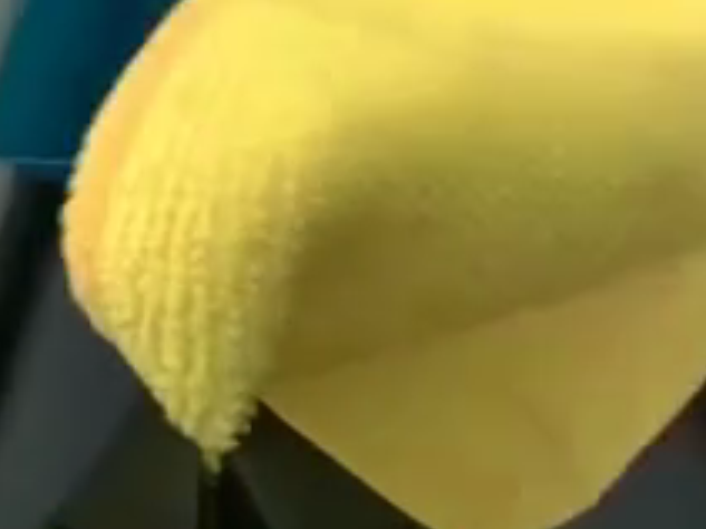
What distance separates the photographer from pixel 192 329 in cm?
9.7

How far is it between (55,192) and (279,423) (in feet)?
1.54

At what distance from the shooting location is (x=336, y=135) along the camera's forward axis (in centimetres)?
10.0

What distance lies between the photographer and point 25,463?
0.49 metres

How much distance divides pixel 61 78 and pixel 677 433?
317 millimetres

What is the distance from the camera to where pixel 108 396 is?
18.87 inches

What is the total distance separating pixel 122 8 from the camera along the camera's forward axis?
0.55 metres

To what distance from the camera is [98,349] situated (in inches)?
19.31

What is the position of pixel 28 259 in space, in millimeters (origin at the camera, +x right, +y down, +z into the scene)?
(-165, -2, 533)

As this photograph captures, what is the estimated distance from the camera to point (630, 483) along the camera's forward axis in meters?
0.37

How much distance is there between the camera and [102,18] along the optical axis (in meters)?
0.54

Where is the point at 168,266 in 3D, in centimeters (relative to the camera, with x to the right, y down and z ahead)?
(-1.7, 0.0, 9.7)

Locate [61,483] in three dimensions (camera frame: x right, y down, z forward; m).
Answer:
(-0.131, 0.100, 0.476)

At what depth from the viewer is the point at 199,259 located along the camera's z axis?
0.10 meters

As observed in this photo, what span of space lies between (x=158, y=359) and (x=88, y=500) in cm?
2.2
